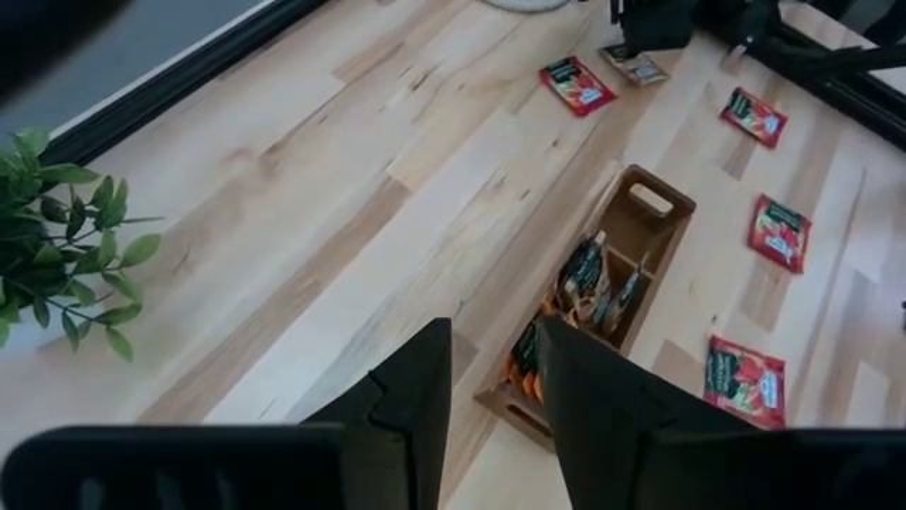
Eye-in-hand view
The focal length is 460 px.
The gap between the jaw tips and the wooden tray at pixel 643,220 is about 0.378 meters.
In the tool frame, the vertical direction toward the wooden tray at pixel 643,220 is down.
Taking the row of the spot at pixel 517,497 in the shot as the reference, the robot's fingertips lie above it.
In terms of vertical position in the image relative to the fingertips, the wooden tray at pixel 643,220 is further up.
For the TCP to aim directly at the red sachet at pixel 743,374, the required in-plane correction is 0.250 meters to the right and 0.183 meters down.
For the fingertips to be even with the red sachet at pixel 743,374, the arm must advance 0.256 meters.
